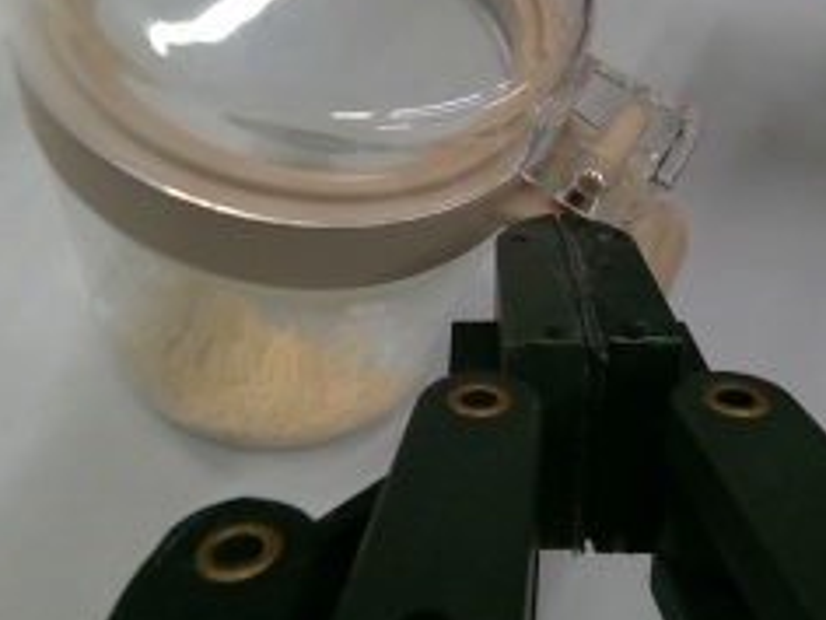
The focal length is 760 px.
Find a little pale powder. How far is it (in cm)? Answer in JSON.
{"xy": [201, 380], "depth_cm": 14.7}
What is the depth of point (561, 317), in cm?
8.7
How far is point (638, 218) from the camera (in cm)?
12.8
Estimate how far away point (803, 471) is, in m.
0.064
